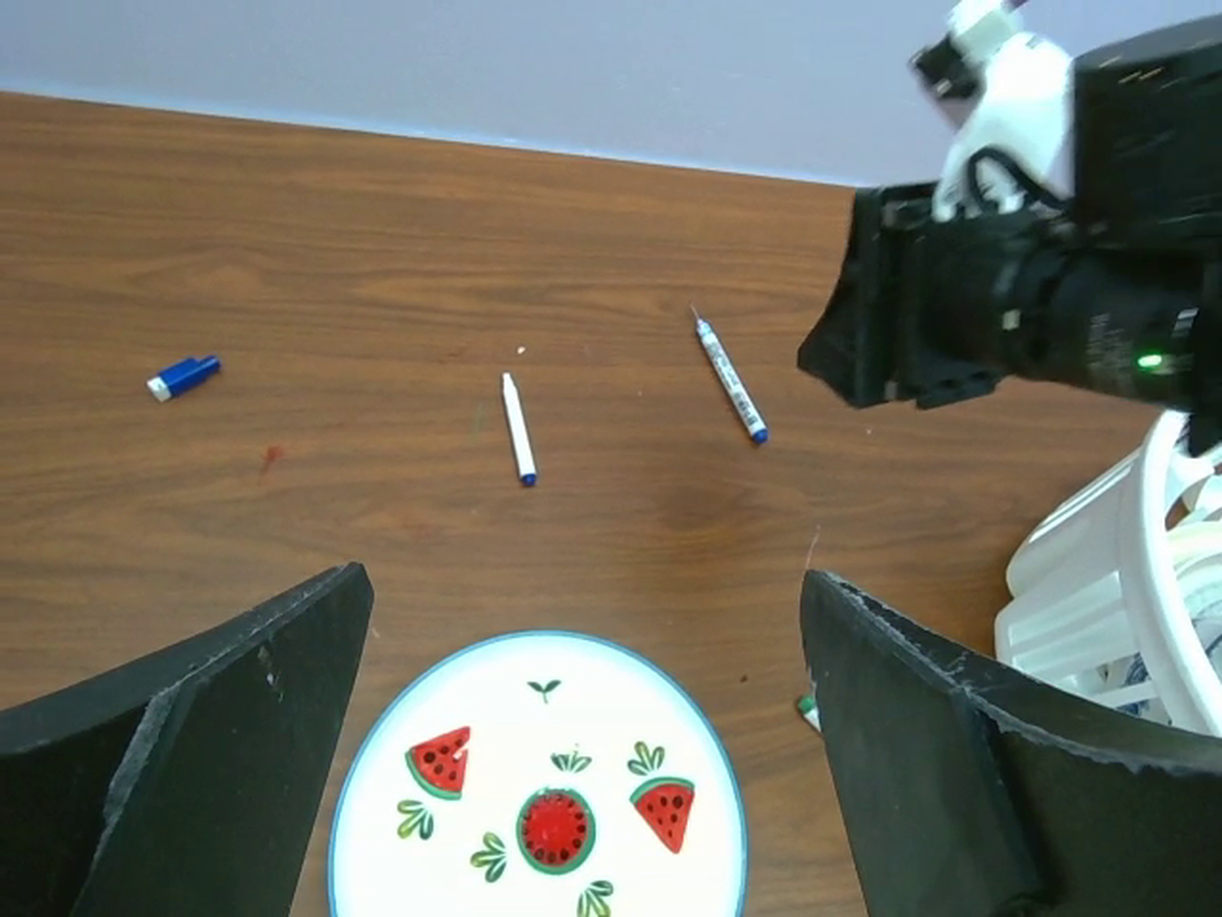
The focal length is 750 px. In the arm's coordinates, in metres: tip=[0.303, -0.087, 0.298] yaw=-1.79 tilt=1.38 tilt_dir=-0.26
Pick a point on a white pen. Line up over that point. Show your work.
White pen: pixel (527, 476)
Where the gripper would land: (483, 779)
Offset right in the image ≈ 0.011 m
Offset up in the image ≈ 0.179 m
Image right, in the arm's axes = (cos(yaw), sin(yaw)) = (cos(-1.79), sin(-1.79)) = (-0.217, -0.976)
Image up, in the arm's axes = (-sin(yaw), cos(yaw)) = (0.976, -0.217)
Move = offset right × image right + offset up × image up = 0.011 × (-0.217, -0.976) + 0.179 × (0.976, -0.217) = (0.172, -0.050) m
Goal = tip + move = (0.303, -0.087) + (0.172, -0.050) = (0.475, -0.137) m
Distance to move = √(0.172² + (-0.050)²) = 0.179 m
Lined up before the move (within 0.02 m)? 0.179 ≥ 0.02, so no
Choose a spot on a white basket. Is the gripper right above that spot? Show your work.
White basket: pixel (1114, 616)
Where the gripper would land: (483, 779)
Offset right in the image ≈ 0.312 m
Offset up in the image ≈ 0.074 m
Image right, in the arm's axes = (cos(yaw), sin(yaw)) = (cos(-1.79), sin(-1.79)) = (-0.217, -0.976)
Image up, in the arm's axes = (-sin(yaw), cos(yaw)) = (0.976, -0.217)
Move = offset right × image right + offset up × image up = 0.312 × (-0.217, -0.976) + 0.074 × (0.976, -0.217) = (0.005, -0.321) m
Goal = tip + move = (0.303, -0.087) + (0.005, -0.321) = (0.308, -0.408) m
Distance to move = √(0.005² + (-0.321)²) = 0.321 m
Lined up (within 0.02 m)? 0.321 ≥ 0.02, so no
